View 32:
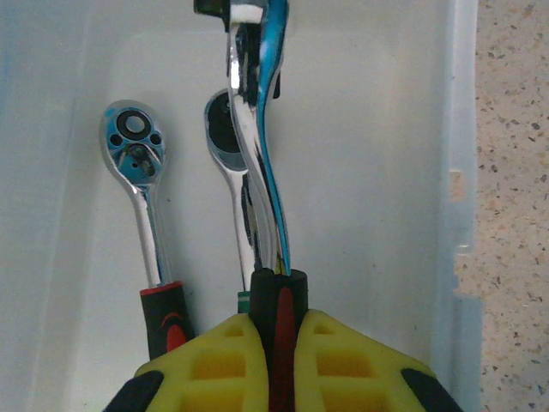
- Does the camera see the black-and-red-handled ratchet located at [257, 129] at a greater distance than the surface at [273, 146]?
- no
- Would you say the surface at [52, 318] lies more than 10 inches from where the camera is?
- no
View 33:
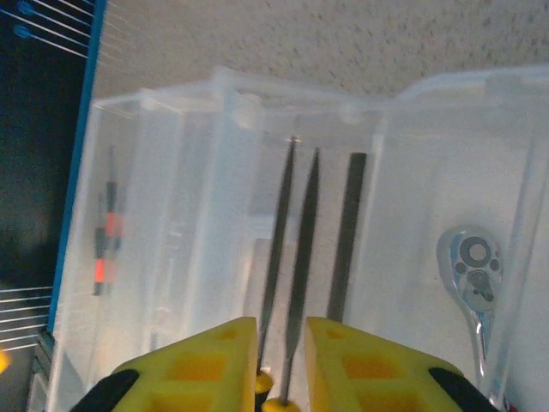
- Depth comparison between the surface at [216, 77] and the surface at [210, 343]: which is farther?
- the surface at [216, 77]
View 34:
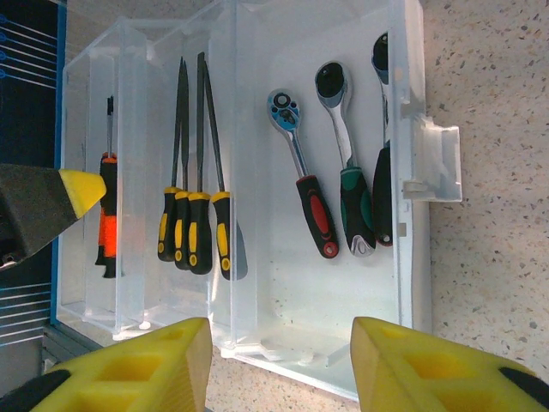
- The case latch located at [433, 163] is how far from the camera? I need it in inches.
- 7.8 inches
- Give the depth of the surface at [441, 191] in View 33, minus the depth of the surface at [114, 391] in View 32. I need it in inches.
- 1.2 inches
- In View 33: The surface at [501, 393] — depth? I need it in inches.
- 6.2 inches
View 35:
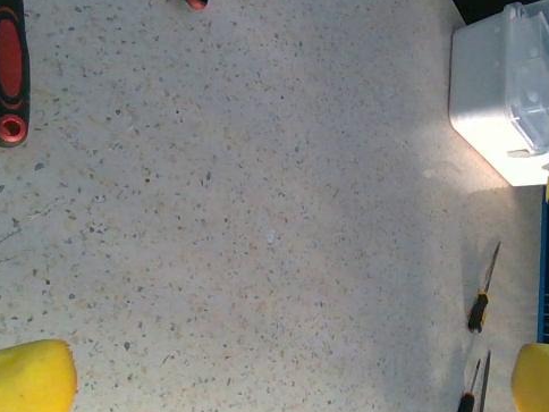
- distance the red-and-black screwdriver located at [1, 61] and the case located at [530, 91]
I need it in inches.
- 19.7 inches
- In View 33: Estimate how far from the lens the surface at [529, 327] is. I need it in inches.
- 6.1 inches
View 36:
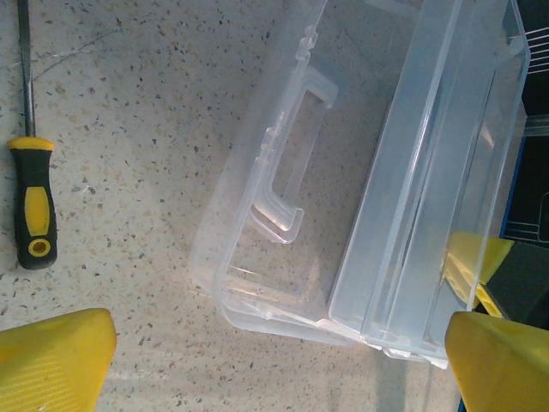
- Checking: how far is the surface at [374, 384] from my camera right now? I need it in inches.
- 15.9 inches
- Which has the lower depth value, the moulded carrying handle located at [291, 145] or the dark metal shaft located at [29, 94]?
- the dark metal shaft
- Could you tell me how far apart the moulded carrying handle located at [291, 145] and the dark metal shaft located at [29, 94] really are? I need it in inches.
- 6.7 inches
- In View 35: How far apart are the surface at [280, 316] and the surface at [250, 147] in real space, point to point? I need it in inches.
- 4.6 inches
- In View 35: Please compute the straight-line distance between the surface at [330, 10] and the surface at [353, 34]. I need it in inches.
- 1.3 inches
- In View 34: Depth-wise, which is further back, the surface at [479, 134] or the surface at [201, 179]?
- the surface at [201, 179]
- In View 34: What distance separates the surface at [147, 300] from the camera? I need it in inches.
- 11.1 inches
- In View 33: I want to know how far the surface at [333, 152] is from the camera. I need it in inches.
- 9.2 inches
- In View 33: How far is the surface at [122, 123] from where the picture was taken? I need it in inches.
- 7.2 inches
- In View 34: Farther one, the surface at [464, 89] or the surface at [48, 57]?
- the surface at [48, 57]
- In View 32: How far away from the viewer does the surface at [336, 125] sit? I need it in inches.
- 6.0 inches
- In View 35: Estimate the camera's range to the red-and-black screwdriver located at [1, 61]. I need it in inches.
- 7.0 inches
